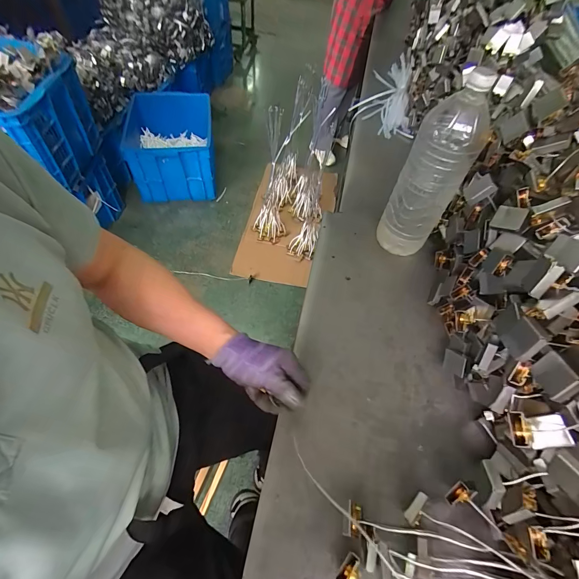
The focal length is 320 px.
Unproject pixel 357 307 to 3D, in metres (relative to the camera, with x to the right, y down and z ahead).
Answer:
(0.123, 0.033, 0.573)

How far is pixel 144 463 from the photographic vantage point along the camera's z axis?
0.327m

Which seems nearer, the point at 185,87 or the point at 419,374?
the point at 419,374

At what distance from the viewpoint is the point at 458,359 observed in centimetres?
47.5

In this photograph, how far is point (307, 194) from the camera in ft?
5.456

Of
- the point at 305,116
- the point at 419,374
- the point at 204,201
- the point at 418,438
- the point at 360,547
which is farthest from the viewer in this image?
the point at 204,201

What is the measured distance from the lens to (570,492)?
0.851 feet

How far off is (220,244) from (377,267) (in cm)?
115.8

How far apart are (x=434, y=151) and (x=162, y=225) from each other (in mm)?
1491

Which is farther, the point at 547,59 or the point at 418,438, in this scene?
the point at 547,59

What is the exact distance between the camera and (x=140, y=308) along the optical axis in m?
0.406

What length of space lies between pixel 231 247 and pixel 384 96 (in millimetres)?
933

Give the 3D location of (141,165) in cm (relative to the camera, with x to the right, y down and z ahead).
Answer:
(-72.6, -60.9, 156.2)

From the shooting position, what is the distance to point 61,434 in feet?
0.764

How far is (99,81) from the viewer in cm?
144.0

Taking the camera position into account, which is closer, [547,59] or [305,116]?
[547,59]

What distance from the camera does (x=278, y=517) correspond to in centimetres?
39.6

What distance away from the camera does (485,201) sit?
1.721ft

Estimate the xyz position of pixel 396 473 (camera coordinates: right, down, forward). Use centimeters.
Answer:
(14.4, 24.6, 42.6)

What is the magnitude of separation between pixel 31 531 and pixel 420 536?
0.377 metres

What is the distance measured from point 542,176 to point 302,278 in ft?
3.840

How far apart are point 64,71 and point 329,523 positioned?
1494 mm

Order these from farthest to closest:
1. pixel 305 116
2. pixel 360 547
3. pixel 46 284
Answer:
pixel 305 116
pixel 360 547
pixel 46 284
